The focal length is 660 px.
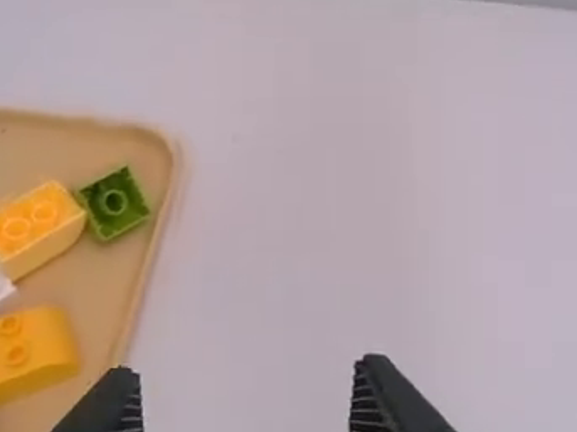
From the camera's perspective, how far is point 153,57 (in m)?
0.45

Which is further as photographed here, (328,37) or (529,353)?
(328,37)

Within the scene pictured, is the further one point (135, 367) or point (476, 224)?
point (476, 224)

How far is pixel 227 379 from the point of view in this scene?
1.032ft

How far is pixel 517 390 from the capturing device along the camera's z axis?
32.2cm

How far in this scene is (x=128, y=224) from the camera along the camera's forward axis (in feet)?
1.15

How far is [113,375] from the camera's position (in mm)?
87

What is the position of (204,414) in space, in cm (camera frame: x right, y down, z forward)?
(-3.9, 8.9, 30.3)

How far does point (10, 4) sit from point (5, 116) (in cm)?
13.5

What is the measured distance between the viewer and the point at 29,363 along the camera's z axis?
287 mm

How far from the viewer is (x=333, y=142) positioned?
1.360ft

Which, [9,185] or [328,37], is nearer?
[9,185]

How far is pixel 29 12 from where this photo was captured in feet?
1.57

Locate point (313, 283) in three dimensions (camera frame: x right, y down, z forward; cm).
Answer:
(1.2, 3.5, 35.0)

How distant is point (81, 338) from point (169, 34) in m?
0.25

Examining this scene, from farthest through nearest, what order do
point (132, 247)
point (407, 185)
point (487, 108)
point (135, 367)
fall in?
1. point (487, 108)
2. point (407, 185)
3. point (132, 247)
4. point (135, 367)

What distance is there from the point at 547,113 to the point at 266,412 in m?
0.28

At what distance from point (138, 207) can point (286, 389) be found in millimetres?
125

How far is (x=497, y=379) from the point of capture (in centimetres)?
32.5

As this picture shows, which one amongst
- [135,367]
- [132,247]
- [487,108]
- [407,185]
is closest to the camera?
[135,367]

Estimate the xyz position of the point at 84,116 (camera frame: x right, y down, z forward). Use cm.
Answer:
(-12.9, -6.2, 40.3)

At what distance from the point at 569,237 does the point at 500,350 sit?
0.292 ft

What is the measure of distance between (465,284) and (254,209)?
0.395ft
